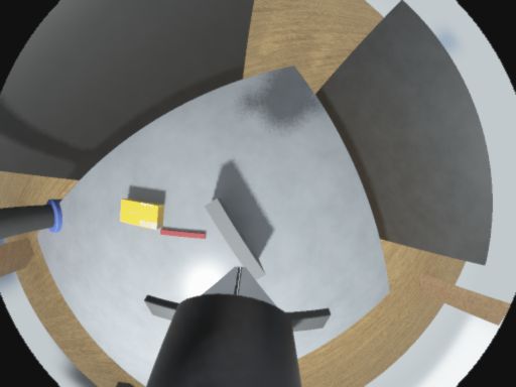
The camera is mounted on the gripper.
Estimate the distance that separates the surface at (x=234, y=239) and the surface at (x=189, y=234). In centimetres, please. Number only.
10.1

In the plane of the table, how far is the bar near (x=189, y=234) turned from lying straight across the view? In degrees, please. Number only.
3

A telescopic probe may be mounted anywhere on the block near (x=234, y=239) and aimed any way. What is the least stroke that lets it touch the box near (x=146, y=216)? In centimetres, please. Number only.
8.8

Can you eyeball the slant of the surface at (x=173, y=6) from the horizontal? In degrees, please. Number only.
90

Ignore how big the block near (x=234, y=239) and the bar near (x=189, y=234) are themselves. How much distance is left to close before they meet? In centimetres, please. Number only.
3.6

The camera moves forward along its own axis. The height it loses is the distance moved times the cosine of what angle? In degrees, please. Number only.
8

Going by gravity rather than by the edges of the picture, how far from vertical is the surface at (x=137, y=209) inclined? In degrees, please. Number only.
90

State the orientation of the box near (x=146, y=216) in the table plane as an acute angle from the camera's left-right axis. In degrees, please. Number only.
7

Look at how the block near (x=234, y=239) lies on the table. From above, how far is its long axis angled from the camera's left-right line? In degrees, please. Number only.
59

